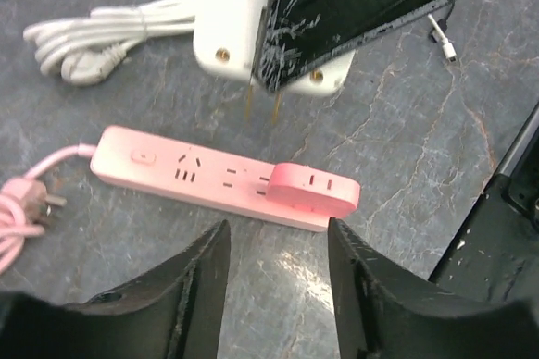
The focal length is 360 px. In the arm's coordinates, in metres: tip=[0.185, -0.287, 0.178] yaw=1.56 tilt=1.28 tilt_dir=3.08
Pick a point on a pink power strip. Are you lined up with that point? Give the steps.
Pink power strip: at (291, 194)
Going straight down, the gripper lands at: (250, 283)
Offset right in the picture ≈ 0.023 m
Offset up in the picture ≈ 0.053 m
Picture right, in the arm's axes = (cos(yaw), sin(yaw)) = (cos(1.56), sin(1.56)) = (0.011, 1.000)
Picture up, in the arm's axes = (-sin(yaw), cos(yaw)) = (-1.000, 0.011)
Move = offset right × picture right + offset up × picture up = 0.023 × (0.011, 1.000) + 0.053 × (-1.000, 0.011) = (-0.053, 0.024) m
Target = tip + move = (0.185, -0.287) + (-0.053, 0.024) = (0.132, -0.263) m
Length of the move = √((-0.053)² + 0.024²) = 0.058 m
Lined up (within 0.02 m)? 0.058 ≥ 0.02, so no
